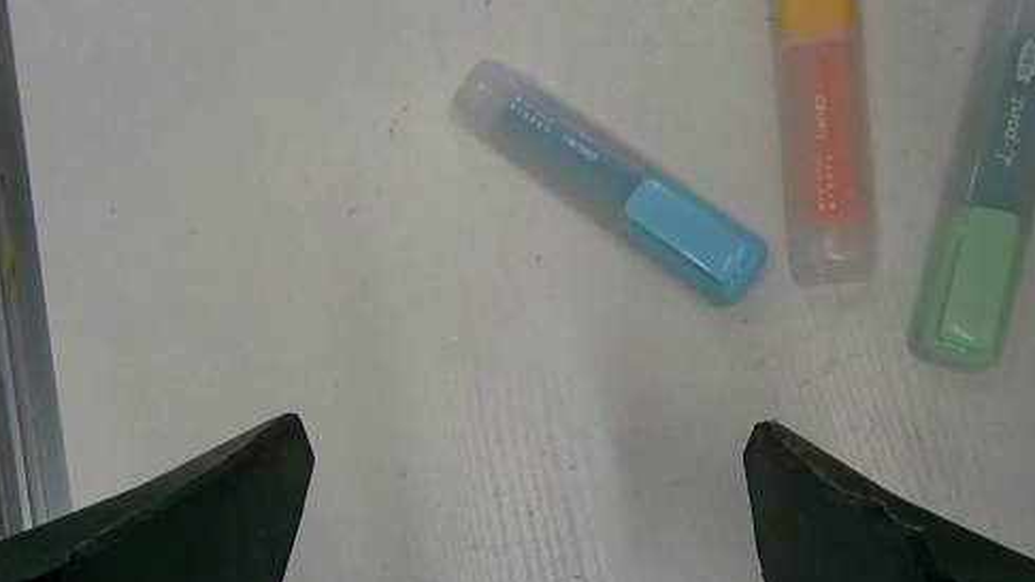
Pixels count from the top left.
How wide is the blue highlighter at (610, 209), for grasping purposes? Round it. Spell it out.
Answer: One inch.
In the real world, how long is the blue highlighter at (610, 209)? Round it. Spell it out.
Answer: Five inches.
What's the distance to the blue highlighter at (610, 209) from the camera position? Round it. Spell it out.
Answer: Eleven inches.
